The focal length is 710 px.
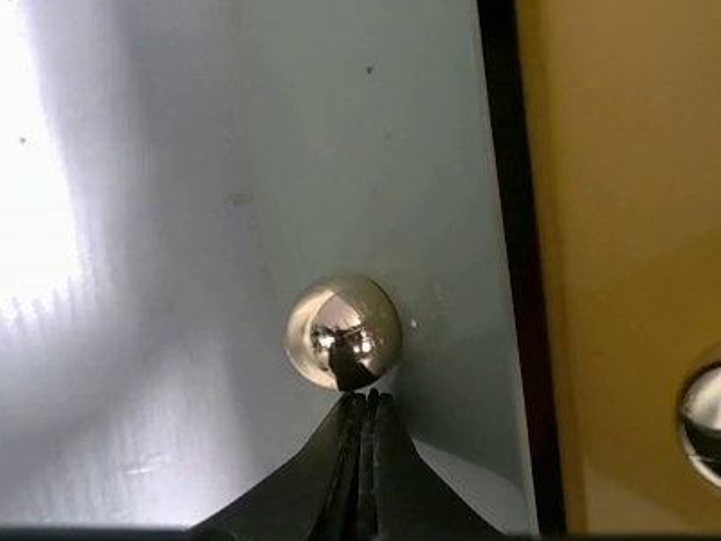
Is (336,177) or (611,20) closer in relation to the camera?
(611,20)

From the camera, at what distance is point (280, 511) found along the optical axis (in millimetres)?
82

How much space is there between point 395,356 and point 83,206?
7.9 cm

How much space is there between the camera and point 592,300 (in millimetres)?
104

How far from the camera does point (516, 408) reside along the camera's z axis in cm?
12.5

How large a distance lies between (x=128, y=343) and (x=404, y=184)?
3.21 inches

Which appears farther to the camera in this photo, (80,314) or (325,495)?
(80,314)

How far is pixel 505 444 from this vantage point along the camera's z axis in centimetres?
12.9

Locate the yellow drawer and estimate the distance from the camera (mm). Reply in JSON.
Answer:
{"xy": [720, 121], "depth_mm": 84}

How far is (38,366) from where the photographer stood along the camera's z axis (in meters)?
0.161

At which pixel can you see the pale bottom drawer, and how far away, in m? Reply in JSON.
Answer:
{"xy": [359, 121], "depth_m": 0.146}

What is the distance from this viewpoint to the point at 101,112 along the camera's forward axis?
165 mm

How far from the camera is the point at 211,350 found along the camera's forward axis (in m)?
0.188

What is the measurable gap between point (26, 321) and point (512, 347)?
0.107 meters

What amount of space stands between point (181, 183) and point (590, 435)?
0.381ft

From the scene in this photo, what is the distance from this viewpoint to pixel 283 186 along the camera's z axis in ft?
0.579

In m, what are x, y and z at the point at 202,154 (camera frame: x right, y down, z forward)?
(-0.039, -0.029, 0.181)

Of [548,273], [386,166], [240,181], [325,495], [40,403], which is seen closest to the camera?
[325,495]

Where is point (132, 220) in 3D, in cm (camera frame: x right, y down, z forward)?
(-5.4, -1.1, 17.2)

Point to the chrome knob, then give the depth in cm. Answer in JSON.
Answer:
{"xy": [345, 332], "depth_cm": 14.2}
